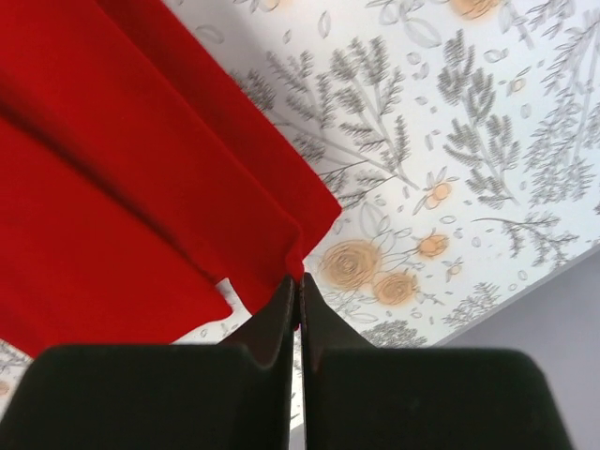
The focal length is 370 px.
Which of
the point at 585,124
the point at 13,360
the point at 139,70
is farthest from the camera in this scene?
the point at 13,360

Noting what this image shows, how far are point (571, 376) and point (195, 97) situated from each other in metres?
0.32

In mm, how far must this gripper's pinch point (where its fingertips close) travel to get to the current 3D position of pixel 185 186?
76

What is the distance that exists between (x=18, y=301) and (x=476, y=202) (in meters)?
0.27

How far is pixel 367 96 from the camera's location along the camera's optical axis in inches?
7.23

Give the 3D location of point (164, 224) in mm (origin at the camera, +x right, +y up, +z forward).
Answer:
(-71, 2, 194)

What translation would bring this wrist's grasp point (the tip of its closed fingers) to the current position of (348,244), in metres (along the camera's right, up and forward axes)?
(0.031, 0.010, 0.078)

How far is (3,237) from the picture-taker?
18.3cm

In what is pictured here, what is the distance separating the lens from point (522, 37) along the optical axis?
181 millimetres

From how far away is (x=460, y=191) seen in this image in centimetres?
22.1

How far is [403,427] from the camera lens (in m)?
0.03

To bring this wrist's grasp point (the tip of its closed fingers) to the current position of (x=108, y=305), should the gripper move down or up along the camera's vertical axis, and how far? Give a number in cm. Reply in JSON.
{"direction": "down", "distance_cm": 2.5}

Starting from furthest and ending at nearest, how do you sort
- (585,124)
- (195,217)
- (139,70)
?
(585,124) > (195,217) > (139,70)

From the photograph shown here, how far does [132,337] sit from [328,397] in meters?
0.23

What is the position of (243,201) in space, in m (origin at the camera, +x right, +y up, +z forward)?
(-0.028, 0.014, 0.182)

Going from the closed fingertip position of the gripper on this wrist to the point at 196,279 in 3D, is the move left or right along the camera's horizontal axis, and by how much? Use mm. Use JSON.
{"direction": "left", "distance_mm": 59}

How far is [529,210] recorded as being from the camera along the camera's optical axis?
23.6cm

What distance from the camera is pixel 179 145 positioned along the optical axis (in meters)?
0.17

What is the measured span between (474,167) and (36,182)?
0.23 m

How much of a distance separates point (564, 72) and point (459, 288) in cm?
14.5

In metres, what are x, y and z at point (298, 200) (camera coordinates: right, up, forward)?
(-0.001, 0.015, 0.194)

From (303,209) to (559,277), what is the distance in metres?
0.21

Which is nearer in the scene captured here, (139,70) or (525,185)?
(139,70)

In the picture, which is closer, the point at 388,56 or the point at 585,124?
the point at 388,56

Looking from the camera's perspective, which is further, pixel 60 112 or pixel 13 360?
pixel 13 360

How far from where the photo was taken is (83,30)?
5.76 inches

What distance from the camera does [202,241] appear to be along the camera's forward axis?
199 millimetres
